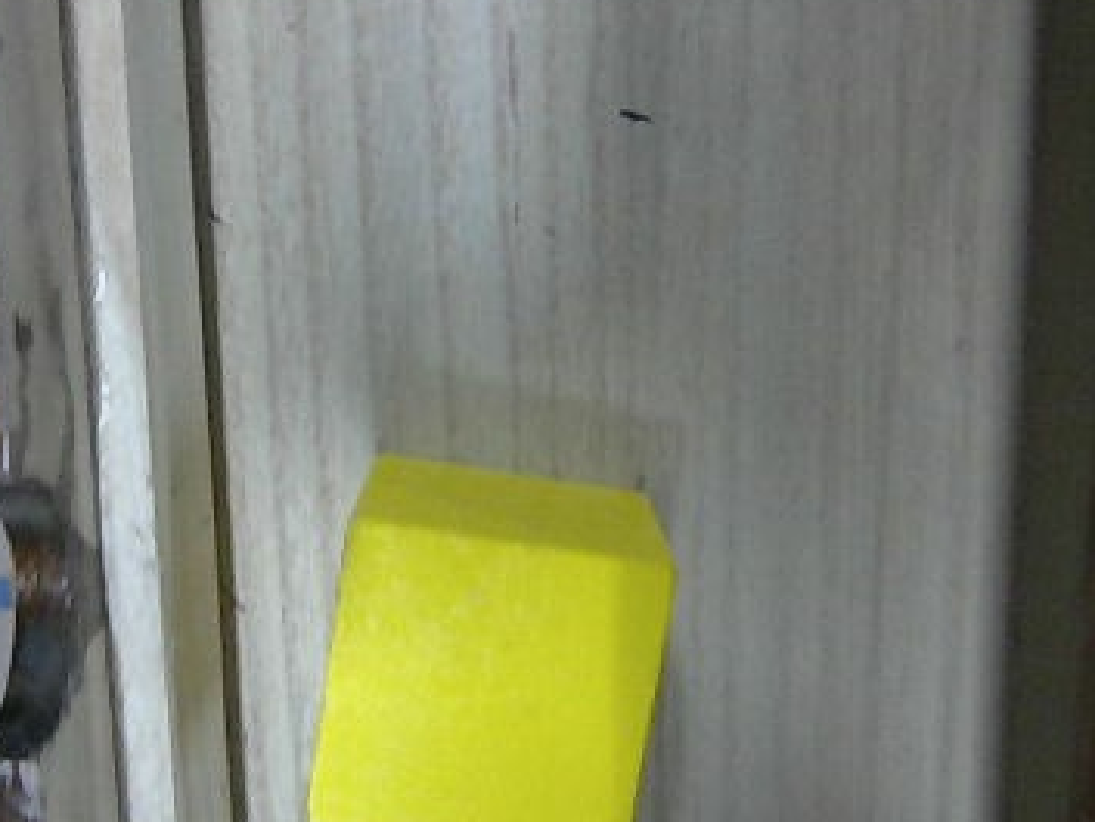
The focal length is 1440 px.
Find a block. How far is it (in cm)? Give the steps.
Pixel: (500, 628)
Opposite edges: (334, 640), (656, 689)
Apparent size = √((656 − 334)² + (689 − 640)²) = 326 px
Actual size ≈ 4.8 cm
Distance = focal length × actual size / apparent size = 1440 × 4.8 / 326 = 21.2 cm
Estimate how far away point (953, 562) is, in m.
0.258
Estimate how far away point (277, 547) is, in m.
0.259
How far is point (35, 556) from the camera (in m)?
0.208
